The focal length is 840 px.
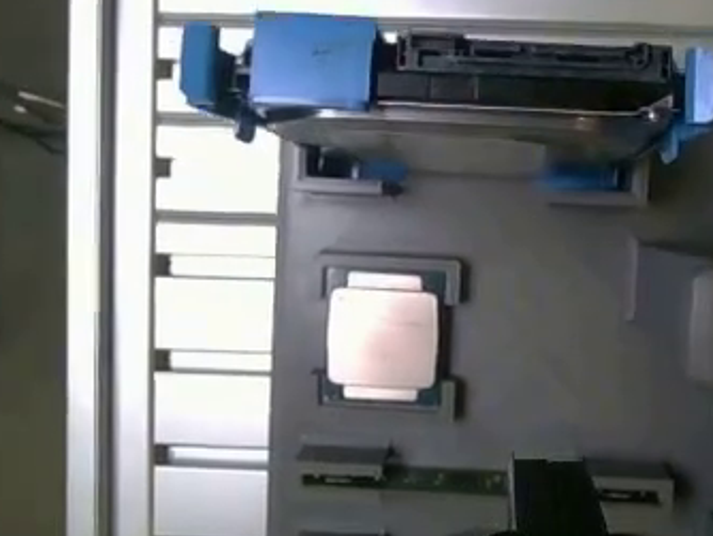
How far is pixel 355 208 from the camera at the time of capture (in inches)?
13.34

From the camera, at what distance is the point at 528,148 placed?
22.6 cm

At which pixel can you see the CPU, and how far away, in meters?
[389,334], 0.326 meters

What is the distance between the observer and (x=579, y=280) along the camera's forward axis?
0.33m

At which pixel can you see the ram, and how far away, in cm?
(430, 481), 34.0 cm

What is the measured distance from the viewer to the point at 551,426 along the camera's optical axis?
1.086 feet

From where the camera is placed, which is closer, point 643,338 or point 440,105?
point 440,105

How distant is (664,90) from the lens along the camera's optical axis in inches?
6.92

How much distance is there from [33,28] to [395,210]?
111.1 centimetres

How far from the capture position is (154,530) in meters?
0.37

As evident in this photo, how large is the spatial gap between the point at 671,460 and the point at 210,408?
19.1 cm

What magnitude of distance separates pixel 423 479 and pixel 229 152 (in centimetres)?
15.5

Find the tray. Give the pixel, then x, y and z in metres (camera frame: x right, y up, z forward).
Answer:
(504,308), at (0.059, -0.016, 0.331)

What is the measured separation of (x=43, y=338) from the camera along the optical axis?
1.31 metres

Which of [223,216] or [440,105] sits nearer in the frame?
[440,105]

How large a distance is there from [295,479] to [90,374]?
0.320ft

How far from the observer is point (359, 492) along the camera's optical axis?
346mm

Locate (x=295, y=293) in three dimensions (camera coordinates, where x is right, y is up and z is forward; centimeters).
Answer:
(-2.3, -1.0, 34.6)

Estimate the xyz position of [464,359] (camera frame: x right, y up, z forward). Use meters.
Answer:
(0.044, -0.037, 0.336)
